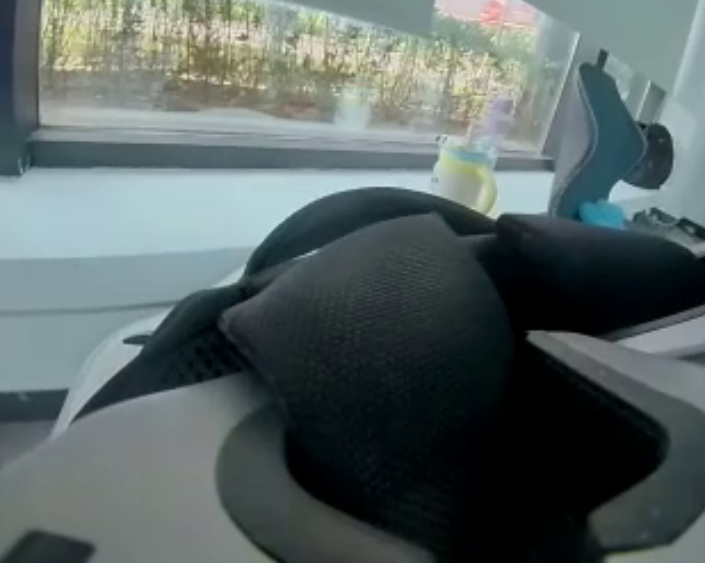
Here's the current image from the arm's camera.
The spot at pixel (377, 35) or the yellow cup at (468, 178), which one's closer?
the yellow cup at (468, 178)

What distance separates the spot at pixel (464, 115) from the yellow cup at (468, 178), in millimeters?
around 560 millimeters

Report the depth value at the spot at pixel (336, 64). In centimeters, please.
around 84.6 centimeters

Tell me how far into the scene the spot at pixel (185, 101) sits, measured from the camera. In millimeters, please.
around 794 millimeters

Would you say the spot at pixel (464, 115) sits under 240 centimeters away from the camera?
yep

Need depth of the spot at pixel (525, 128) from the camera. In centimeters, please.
around 125.2 centimeters

